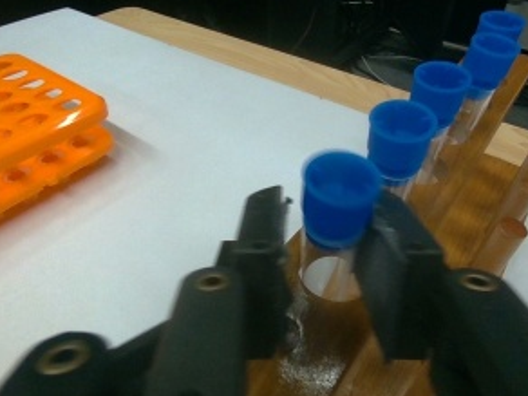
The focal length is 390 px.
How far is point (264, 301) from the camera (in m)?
0.078
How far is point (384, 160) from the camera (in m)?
0.084
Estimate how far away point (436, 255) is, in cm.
7.2
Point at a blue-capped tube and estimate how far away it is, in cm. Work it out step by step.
Location: (342, 178)
Edge pixels: (304, 224), (366, 227)
Size in the image = √((366 - 304)² + (227 - 224)²) = 62 px
Actual size ≈ 1.3 cm
Depth = focal length · actual size / size in the image = 390 · 1.3 / 62 = 8.2 cm
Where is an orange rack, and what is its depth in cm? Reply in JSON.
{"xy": [0, 132], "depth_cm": 23.1}
